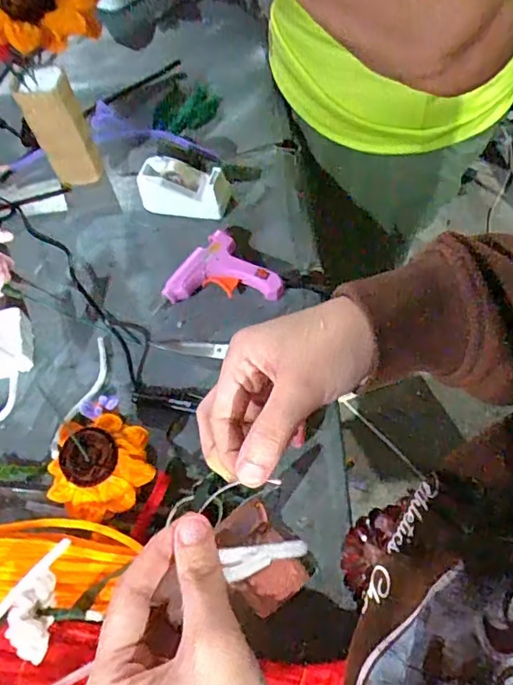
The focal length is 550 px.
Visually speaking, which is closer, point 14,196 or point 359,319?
point 359,319

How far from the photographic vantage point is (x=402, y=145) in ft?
2.037

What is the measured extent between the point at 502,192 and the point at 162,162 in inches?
52.05

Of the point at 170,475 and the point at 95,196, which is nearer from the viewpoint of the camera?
the point at 170,475

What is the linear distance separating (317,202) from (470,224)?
1.140 m

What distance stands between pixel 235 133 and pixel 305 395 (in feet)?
1.775

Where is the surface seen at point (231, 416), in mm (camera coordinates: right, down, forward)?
(-13, 38, 286)

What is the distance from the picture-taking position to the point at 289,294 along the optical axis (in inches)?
23.58

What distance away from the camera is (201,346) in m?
0.590

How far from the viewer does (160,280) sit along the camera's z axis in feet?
2.039

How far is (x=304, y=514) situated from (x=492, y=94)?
475 mm

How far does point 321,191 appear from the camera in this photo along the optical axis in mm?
690

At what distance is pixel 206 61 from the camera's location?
0.784 m

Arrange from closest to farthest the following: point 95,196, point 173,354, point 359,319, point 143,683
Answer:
point 143,683, point 359,319, point 173,354, point 95,196

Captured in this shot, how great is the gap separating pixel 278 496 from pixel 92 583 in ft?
0.575

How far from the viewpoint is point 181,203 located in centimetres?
63.0

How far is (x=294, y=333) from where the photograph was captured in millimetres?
280

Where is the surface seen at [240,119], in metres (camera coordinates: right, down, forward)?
(-0.022, -0.291, 0.716)

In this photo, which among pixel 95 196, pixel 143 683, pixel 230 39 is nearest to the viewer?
pixel 143 683

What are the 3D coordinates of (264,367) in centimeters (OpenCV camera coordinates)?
(0.4, 1.3, 28.0)

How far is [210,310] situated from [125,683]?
0.426m

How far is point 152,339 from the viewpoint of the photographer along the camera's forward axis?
599mm

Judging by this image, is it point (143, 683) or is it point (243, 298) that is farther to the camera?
point (243, 298)
